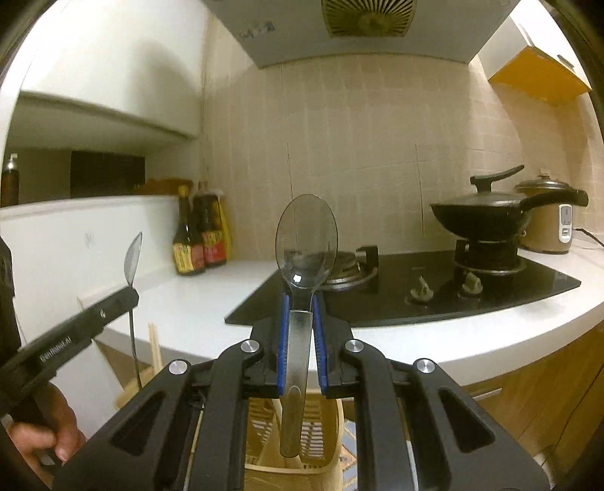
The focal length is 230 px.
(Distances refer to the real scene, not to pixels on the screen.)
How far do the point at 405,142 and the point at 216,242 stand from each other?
2.381ft

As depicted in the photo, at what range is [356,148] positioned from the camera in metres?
0.726

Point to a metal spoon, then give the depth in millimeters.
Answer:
(305, 240), 135 millimeters

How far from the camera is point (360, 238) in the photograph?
0.777m

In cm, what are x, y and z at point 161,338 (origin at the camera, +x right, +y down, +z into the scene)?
(-21.3, 14.2, 28.7)

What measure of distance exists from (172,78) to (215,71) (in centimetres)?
25.0

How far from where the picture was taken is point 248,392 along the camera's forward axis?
0.219ft

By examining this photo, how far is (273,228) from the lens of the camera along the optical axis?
82.8 cm

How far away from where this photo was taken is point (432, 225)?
0.720 meters

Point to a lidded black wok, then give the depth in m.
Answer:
(487, 215), 0.365 m

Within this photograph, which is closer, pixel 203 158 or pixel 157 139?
pixel 157 139

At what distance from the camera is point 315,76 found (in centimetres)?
69.9

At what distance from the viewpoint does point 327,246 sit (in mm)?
135

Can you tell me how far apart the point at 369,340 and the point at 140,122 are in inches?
32.01

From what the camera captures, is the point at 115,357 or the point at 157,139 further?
the point at 157,139

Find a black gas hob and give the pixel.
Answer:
(415, 286)

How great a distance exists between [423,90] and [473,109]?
0.224 m

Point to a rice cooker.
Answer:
(547, 223)

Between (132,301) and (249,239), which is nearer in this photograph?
(132,301)

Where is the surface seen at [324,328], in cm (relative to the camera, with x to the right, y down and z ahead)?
(1.0, 3.4, 9.2)

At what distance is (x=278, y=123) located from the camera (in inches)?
29.83
